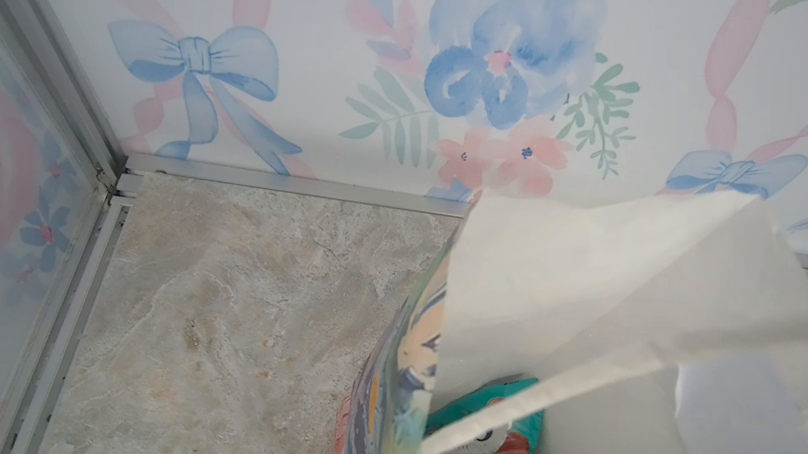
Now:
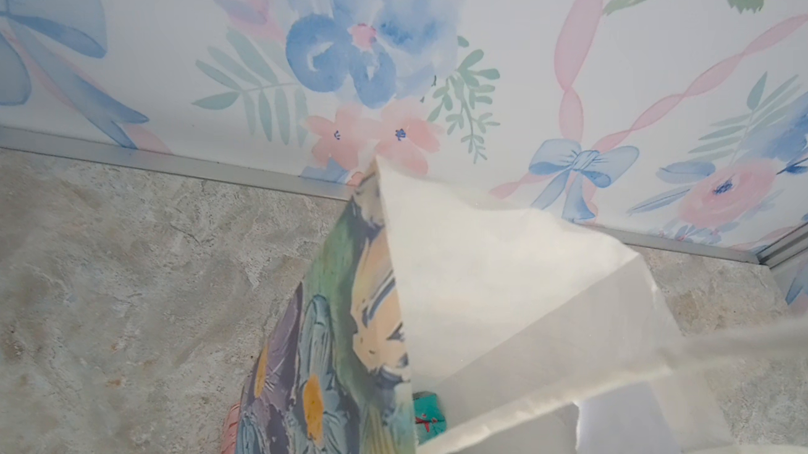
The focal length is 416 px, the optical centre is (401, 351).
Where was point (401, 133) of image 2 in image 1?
[527, 151]
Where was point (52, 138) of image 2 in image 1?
[228, 168]
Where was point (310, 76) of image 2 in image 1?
[444, 103]
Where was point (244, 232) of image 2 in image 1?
[374, 247]
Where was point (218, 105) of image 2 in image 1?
[360, 134]
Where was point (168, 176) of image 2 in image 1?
[314, 198]
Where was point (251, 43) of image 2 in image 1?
[394, 78]
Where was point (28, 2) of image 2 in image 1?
[225, 61]
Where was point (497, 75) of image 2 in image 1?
[637, 88]
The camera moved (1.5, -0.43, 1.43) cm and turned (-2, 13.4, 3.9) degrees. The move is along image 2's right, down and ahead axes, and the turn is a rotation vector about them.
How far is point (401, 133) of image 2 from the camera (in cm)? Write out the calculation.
Match in image 1: (527, 151)
Lens distortion: small, but non-square pixels can throw off triangulation
Estimated depth: about 44.3 cm
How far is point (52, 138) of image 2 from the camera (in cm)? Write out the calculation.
Match in image 1: (228, 168)
Lens distortion: small, but non-square pixels can throw off triangulation
Estimated depth: about 38.3 cm
